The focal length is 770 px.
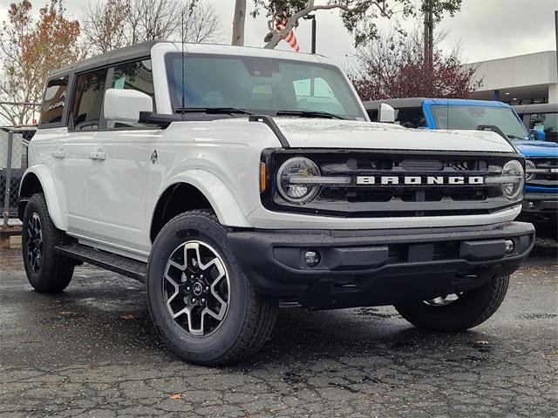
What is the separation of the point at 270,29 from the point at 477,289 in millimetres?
16248

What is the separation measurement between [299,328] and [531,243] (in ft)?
5.58

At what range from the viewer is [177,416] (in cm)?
351

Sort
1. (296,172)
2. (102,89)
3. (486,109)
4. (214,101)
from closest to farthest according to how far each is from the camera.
(296,172) → (214,101) → (102,89) → (486,109)

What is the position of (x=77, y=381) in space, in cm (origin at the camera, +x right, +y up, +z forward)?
(-106, -91, 404)

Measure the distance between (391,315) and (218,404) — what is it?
8.52 ft

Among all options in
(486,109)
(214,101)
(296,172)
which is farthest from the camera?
(486,109)

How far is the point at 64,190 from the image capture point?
629 cm

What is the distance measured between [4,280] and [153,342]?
3.39 m

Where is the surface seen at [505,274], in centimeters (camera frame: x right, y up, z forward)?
(137, -40, 466)

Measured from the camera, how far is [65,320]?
5.70m

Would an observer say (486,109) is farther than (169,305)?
Yes

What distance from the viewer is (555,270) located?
8.68m

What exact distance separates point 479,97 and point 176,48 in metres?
36.6

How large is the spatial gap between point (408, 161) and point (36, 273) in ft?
12.9

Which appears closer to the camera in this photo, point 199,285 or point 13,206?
point 199,285

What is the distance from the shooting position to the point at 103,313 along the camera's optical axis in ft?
19.7

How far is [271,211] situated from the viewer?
3945 millimetres

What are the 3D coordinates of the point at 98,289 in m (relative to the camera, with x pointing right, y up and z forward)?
(-1.70, -0.76, 7.25)

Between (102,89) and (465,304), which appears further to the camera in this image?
(102,89)

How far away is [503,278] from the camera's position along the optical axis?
501 centimetres

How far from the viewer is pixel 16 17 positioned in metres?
33.5

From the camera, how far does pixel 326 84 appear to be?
595cm
